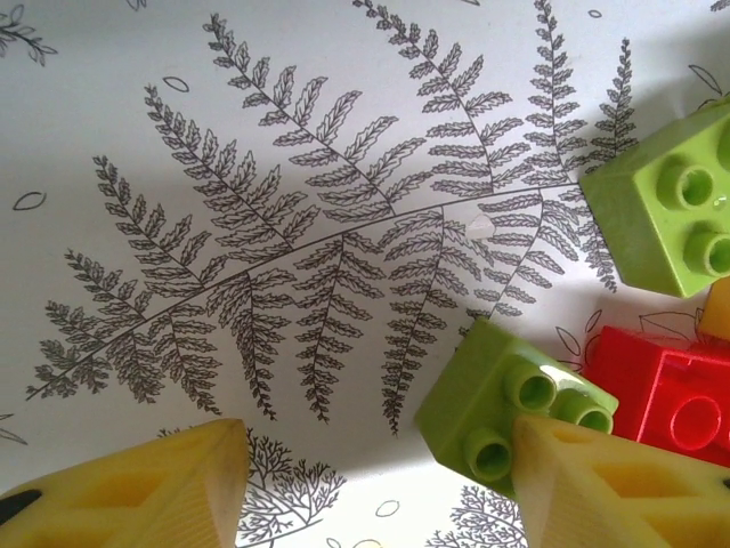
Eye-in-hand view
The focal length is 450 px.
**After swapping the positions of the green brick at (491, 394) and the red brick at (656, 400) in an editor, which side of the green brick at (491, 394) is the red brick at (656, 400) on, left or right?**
left

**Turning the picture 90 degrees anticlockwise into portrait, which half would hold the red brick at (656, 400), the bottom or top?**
top

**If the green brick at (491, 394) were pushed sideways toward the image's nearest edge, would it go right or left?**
right

